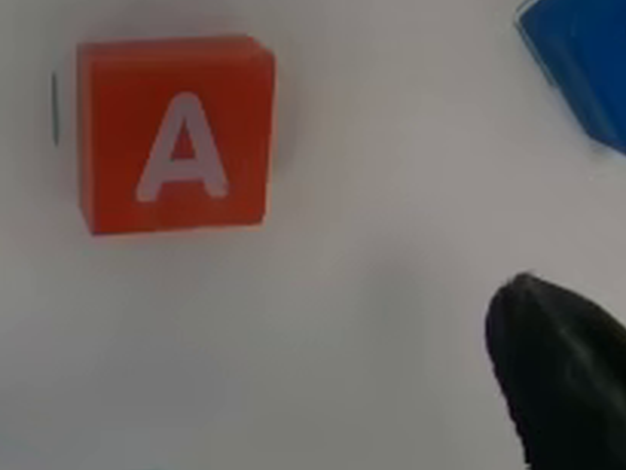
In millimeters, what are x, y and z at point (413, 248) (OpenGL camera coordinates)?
(18, -3, -204)

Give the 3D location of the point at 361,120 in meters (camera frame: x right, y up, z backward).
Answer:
(0.008, 0.020, -0.189)

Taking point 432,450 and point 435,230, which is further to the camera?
point 432,450

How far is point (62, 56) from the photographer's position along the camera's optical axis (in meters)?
0.165

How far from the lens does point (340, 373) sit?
0.689ft

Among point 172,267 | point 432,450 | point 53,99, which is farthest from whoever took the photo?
point 432,450

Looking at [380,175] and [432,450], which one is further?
[432,450]

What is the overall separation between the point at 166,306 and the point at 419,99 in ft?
0.193

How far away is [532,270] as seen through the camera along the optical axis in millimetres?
216

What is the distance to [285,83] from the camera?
0.181m

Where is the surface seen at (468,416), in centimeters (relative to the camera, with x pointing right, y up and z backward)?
(3.2, -3.9, -22.6)

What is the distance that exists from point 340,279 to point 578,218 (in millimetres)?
48

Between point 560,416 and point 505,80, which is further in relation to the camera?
point 505,80

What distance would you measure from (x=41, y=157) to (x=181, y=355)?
5.0 cm

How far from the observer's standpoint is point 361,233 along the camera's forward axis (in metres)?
0.199

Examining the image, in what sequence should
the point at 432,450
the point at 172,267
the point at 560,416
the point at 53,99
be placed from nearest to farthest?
the point at 560,416, the point at 53,99, the point at 172,267, the point at 432,450

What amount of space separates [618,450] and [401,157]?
0.097 meters

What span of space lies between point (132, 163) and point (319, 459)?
0.088m

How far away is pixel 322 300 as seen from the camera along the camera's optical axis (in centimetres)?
20.2

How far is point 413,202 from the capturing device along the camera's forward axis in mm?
200

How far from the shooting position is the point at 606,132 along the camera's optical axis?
0.652ft

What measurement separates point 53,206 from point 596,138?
0.328 ft

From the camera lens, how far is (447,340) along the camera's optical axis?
216 millimetres
